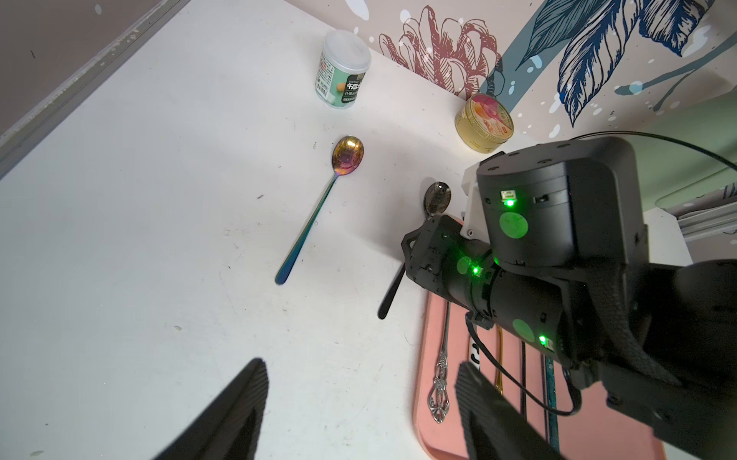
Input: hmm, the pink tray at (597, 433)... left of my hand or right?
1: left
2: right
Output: 2
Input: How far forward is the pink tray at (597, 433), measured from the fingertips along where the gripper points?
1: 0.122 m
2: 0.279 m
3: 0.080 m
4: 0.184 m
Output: 1
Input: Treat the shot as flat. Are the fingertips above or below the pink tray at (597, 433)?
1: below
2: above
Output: 2
